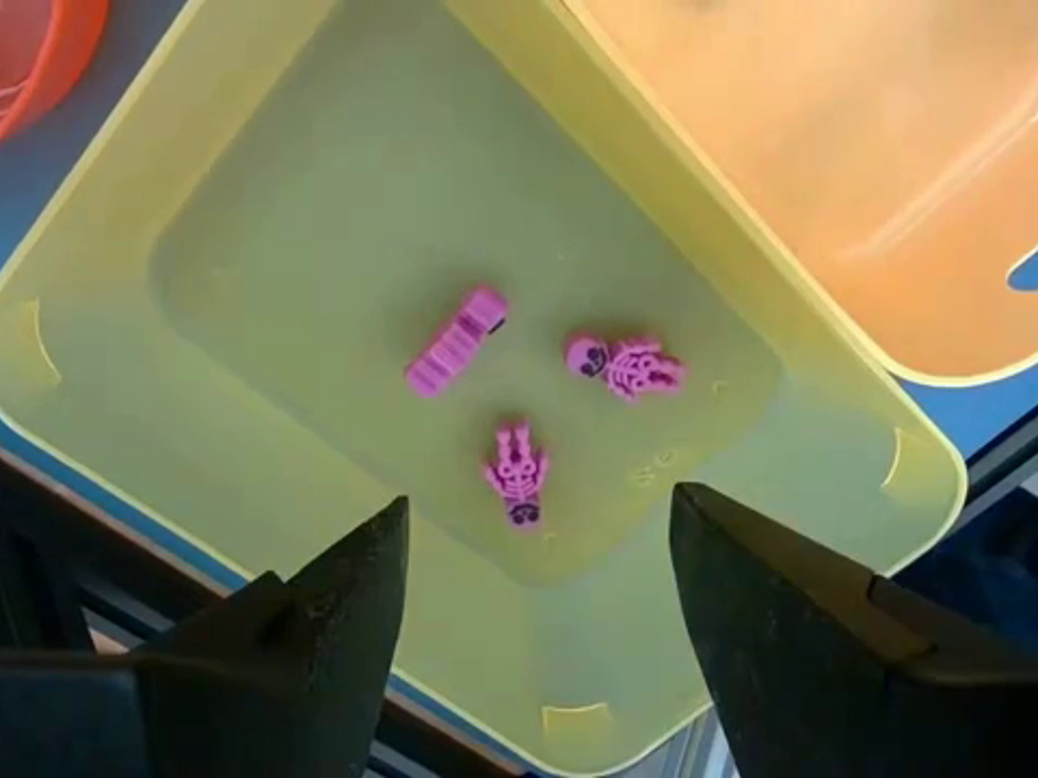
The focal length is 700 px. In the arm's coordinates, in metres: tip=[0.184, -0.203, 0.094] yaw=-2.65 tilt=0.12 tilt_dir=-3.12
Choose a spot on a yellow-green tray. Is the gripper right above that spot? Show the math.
Yellow-green tray: pixel (85, 325)
Where the gripper would land: (462, 342)
Gap right in the image: about -0.091 m
Gap up in the image: about 0.012 m
Image right, in the arm's axes = (cos(yaw), sin(yaw)) = (cos(-2.65), sin(-2.65)) = (-0.882, -0.472)
Image up, in the arm's axes = (-sin(yaw), cos(yaw)) = (0.472, -0.882)
Move = gap right * image right + gap up * image up = -0.091 * (-0.882, -0.472) + 0.012 * (0.472, -0.882) = (0.086, 0.032) m
New position = tip + move = (0.184, -0.203) + (0.086, 0.032) = (0.270, -0.171) m
Distance to move = sqrt(0.086^2 + 0.032^2) = 0.092 m
Lined up (within 0.02 m)? 0.092 >= 0.02, so no
